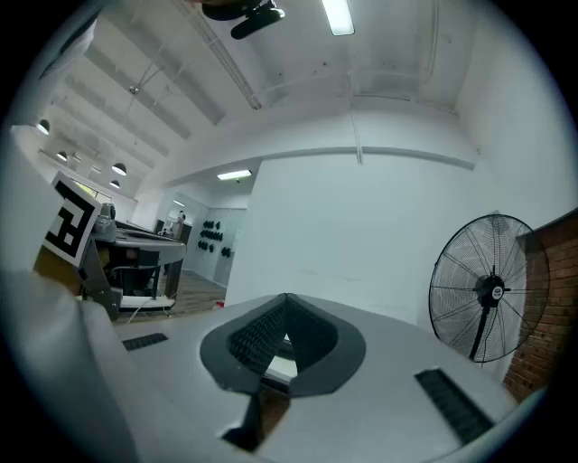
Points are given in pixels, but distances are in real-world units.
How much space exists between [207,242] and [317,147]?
15.603 ft

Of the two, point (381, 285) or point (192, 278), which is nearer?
point (381, 285)

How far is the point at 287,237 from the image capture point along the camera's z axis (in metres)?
1.116

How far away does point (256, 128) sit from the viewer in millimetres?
1836

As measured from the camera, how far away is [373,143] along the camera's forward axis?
1.039m

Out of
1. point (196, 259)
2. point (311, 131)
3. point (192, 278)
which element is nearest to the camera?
point (311, 131)

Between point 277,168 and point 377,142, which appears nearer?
point 377,142

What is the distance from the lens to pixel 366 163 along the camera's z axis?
107.0 cm

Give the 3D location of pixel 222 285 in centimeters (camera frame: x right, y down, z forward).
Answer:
(-200.7, 172.9, 371.3)

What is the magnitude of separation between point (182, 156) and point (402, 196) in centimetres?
462.9

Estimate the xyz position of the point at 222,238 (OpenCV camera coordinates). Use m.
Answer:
(-2.192, 0.332, 4.236)

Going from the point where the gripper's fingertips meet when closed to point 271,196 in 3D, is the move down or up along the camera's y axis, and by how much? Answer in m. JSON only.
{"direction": "up", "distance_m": 0.365}

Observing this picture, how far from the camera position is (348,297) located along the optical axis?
813 mm

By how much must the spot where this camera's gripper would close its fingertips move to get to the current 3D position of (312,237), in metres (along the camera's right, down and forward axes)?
(0.186, 0.018, 0.935)

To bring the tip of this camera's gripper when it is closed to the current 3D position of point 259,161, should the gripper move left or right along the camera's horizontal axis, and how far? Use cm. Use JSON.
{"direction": "left", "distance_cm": 36.5}

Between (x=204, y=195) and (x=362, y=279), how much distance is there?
5802 millimetres

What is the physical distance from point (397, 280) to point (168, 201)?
577.4 centimetres

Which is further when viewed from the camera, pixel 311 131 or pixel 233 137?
pixel 233 137

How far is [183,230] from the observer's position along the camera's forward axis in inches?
72.21

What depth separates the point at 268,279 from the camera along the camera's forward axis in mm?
1052

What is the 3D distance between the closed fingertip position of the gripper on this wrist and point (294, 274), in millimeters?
937

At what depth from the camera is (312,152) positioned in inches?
51.41

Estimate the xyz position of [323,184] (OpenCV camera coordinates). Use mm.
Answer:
(308, -384, 1154)

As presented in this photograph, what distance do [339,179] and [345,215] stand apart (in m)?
0.350

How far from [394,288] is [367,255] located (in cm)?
28.8

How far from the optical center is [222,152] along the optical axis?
1.962 metres

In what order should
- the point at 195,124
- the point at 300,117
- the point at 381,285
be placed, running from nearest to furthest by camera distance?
the point at 381,285 → the point at 300,117 → the point at 195,124
